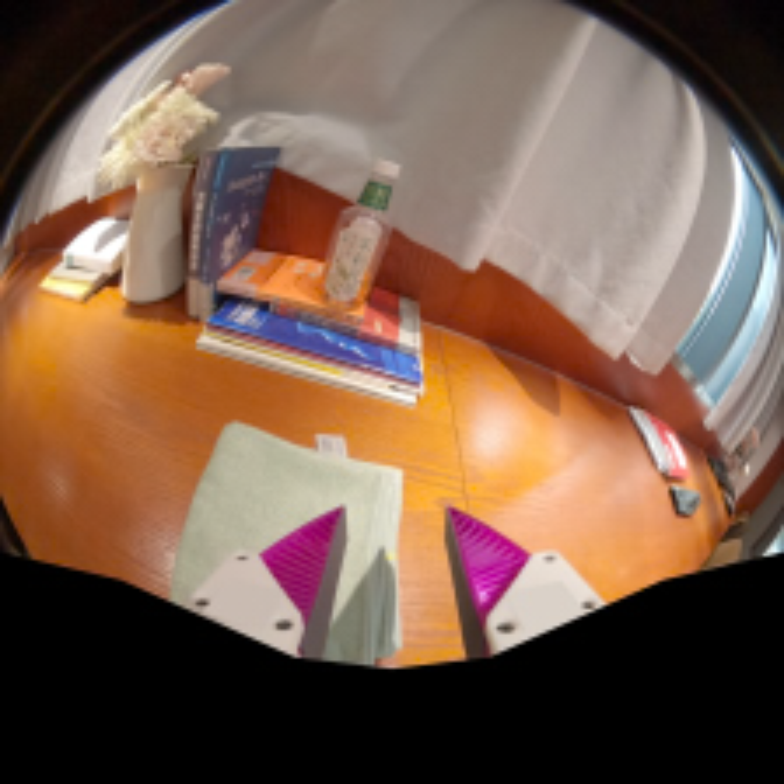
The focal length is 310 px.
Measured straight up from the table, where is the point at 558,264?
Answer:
~221 millimeters.
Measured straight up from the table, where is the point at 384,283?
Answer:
~47 millimeters.
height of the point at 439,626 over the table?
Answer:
~0 millimeters.
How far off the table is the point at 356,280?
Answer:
~106 millimeters.
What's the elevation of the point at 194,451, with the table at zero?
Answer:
~0 millimeters.
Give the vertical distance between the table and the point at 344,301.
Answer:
~72 millimeters.
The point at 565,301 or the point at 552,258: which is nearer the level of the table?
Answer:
The point at 565,301.
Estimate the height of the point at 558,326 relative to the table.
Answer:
~103 millimeters.
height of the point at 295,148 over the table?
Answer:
~241 millimeters.
